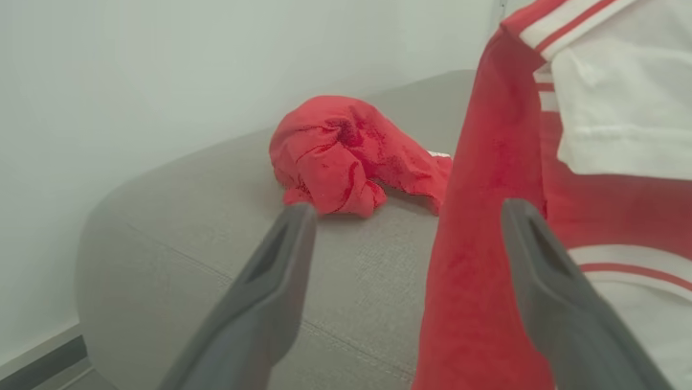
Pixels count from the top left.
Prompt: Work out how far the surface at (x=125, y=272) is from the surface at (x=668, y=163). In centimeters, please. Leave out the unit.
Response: 50.0

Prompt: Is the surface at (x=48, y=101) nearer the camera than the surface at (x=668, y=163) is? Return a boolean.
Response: false

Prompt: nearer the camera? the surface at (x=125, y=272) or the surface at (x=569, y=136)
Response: surface at (x=569, y=136)

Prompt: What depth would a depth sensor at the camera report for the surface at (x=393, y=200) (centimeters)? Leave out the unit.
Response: 50.4

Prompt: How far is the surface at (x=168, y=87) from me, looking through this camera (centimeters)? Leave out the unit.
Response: 74.0

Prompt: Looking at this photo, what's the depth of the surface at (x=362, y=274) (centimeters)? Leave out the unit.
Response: 41.6

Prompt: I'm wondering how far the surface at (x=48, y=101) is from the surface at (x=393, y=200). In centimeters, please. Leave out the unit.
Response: 44.6

